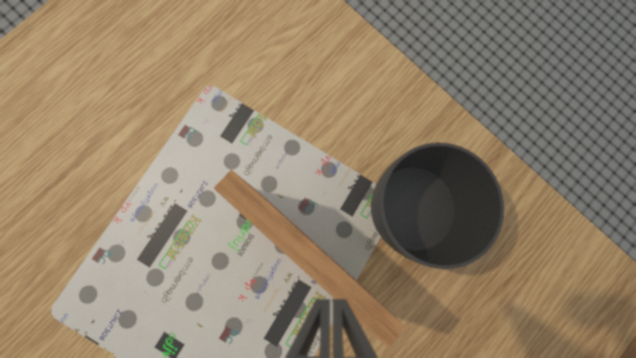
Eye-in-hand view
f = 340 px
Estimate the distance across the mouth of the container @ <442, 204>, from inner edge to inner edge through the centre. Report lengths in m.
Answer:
About 0.117 meters
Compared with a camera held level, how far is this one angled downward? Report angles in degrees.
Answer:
About 82°
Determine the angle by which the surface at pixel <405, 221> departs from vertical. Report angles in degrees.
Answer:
About 90°
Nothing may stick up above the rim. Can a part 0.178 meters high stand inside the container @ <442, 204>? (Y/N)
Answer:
N
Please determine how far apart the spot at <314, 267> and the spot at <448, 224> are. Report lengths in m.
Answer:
About 0.221 meters
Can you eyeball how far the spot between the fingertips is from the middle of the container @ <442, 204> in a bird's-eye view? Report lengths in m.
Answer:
About 0.137 meters
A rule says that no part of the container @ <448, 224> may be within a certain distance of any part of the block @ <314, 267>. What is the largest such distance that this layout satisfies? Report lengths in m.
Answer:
About 0.049 meters
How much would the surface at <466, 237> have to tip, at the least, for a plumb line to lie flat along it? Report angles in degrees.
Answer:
About 6°
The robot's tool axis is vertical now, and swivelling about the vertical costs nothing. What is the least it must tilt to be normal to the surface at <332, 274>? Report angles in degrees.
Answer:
About 0°
